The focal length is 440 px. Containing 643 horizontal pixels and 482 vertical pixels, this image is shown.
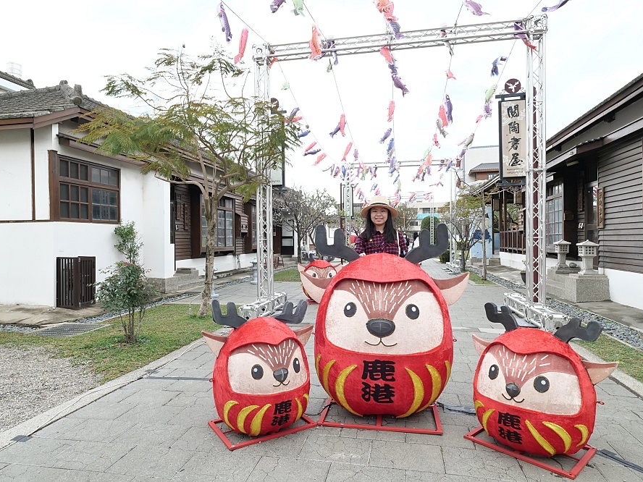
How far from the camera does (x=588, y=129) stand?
13.0 m

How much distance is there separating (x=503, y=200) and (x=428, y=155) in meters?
10.7

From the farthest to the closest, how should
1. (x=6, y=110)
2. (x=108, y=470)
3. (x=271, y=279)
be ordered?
(x=6, y=110) → (x=271, y=279) → (x=108, y=470)

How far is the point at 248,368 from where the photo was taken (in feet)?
11.8

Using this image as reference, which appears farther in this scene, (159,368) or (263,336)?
(159,368)

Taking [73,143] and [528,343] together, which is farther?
[73,143]

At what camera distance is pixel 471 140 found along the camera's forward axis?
10.8 m

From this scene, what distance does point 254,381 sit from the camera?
3.58 m

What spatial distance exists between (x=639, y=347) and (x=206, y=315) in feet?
27.0

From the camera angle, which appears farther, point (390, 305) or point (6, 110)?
point (6, 110)

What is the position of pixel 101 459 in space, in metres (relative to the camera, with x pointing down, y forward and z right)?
(1.77, 3.53, -1.79)

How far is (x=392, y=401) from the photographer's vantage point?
12.4ft

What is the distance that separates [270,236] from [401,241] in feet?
13.8

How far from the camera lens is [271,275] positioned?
891 cm

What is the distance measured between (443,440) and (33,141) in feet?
35.7

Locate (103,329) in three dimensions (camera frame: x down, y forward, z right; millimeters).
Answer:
(1774, 8676, -4353)

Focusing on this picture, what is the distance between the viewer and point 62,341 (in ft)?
25.2

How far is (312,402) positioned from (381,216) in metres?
2.19

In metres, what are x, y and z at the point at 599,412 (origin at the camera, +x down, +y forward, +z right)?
(1.75, 4.48, 2.82)

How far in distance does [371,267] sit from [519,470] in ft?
6.36

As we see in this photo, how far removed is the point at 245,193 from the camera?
1043cm

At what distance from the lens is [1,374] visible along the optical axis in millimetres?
5945

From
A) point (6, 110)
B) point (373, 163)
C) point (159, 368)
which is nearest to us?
point (159, 368)
